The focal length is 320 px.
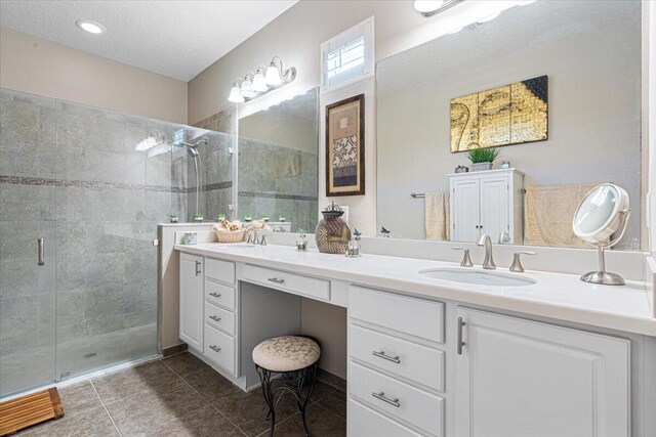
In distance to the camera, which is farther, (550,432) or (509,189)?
(509,189)

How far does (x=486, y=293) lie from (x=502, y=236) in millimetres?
560

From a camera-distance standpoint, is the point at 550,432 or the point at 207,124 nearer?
the point at 550,432

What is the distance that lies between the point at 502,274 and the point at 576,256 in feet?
0.83

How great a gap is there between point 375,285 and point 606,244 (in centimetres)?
73

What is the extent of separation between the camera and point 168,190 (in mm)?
2609

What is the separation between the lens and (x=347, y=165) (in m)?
1.96

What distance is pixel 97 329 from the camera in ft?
7.50

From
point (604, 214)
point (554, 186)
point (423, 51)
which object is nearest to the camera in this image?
point (604, 214)

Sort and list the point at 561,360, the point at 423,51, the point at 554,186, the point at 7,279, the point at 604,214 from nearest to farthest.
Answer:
the point at 561,360
the point at 604,214
the point at 554,186
the point at 423,51
the point at 7,279

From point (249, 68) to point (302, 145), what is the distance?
104cm

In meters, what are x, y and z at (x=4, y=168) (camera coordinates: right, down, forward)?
(-2.00, -0.31, 1.97)

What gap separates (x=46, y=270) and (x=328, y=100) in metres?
2.16

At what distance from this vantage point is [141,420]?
64.5 inches

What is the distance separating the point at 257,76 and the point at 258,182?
2.71 feet

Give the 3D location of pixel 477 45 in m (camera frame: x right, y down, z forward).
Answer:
(0.67, -0.78, 1.42)

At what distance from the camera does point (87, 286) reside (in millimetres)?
2260

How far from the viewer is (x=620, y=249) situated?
1062mm

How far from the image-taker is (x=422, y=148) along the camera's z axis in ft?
5.23

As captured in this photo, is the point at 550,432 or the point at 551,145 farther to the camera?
the point at 551,145

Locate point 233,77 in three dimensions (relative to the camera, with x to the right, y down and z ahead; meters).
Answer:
(-0.88, -1.31, 2.94)

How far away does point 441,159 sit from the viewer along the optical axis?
59.6 inches

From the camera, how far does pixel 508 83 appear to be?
4.33 feet
